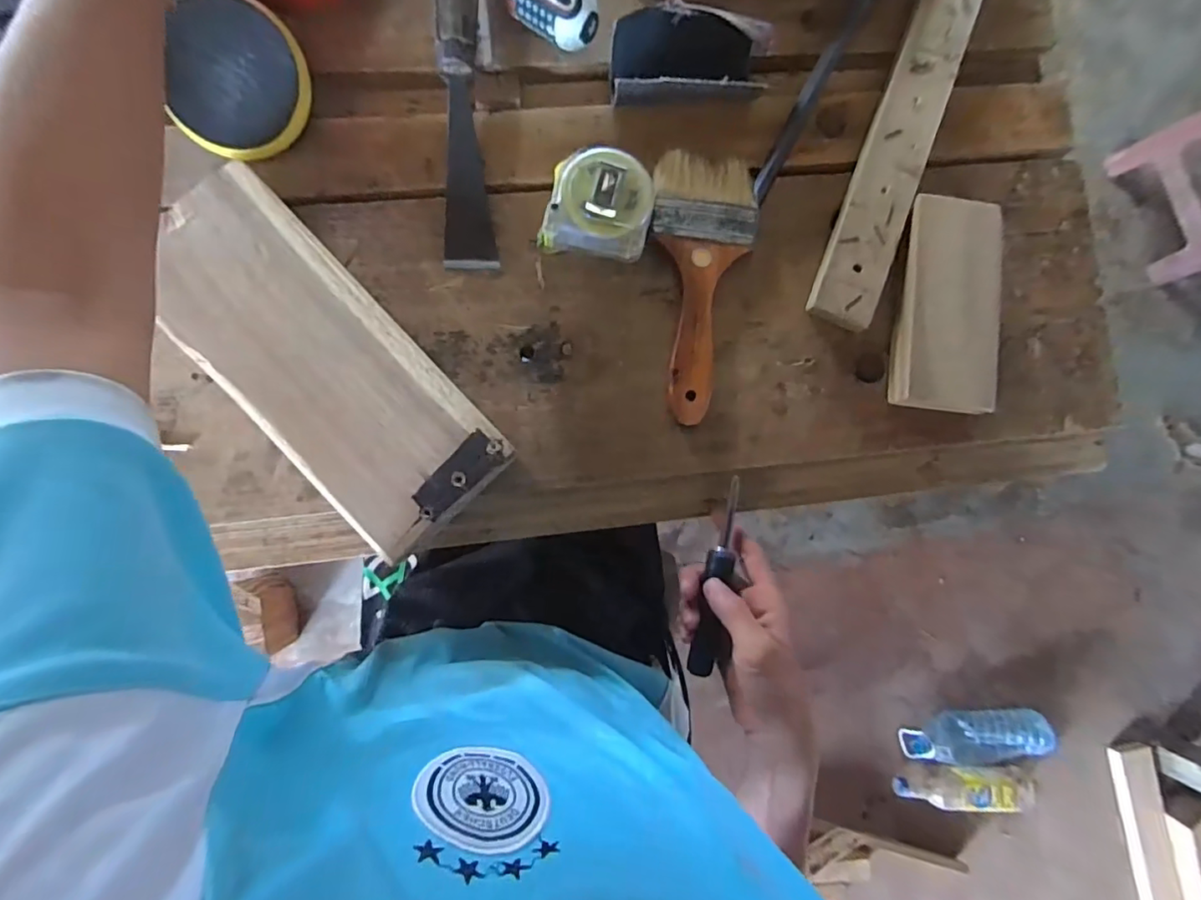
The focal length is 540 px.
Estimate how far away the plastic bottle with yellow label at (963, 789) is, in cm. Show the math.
Edge pixels: (891, 787), (1035, 790)
Real span across the line of sight ≈ 29.9 cm
Apparent span = √((1035 - 891)² + (790 - 787)²) = 144 px
Distance from the camera = focal length × real span / apparent span = 540 × 29.9 / 144 = 112.1 cm
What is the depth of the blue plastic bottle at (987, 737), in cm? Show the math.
Edge pixels: (897, 741), (1057, 735)
Real span across the line of sight ≈ 33.3 cm
Apparent span = √((1057 - 897)² + (741 - 735)²) = 160 px
Distance from the camera = focal length × real span / apparent span = 540 × 33.3 / 160 = 112.4 cm
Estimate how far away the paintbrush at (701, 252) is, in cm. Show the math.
Edge pixels: (695, 154), (695, 426)
Real span across the line of sight ≈ 18.5 cm
Apparent span = 426 - 154 = 272 px
Distance from the camera = focal length × real span / apparent span = 540 × 18.5 / 272 = 36.7 cm
